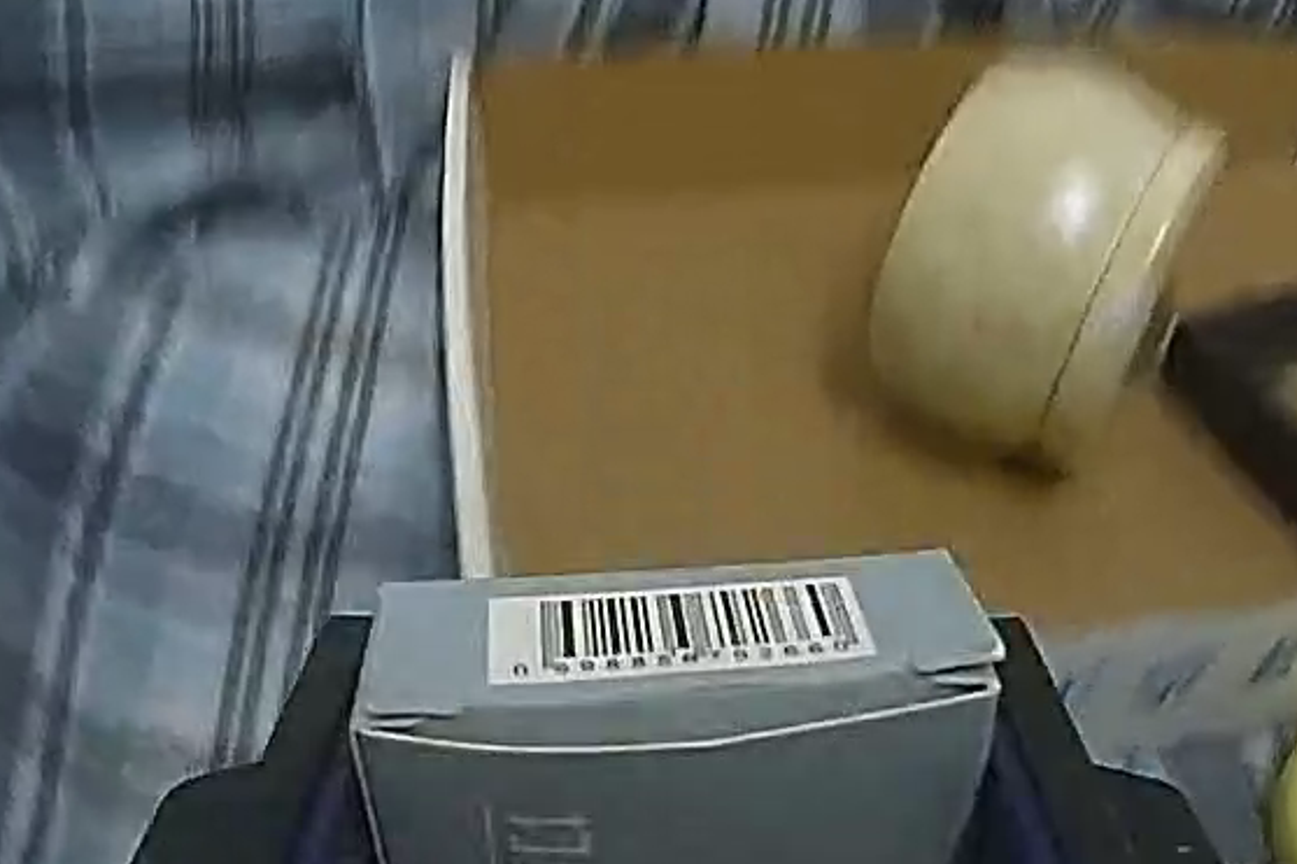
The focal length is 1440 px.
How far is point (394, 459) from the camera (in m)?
0.275
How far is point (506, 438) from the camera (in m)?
0.283
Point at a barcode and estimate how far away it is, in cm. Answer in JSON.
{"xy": [553, 639], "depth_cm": 10.5}
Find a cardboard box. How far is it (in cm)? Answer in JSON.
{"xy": [669, 818], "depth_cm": 9.9}
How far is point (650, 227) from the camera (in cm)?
34.3
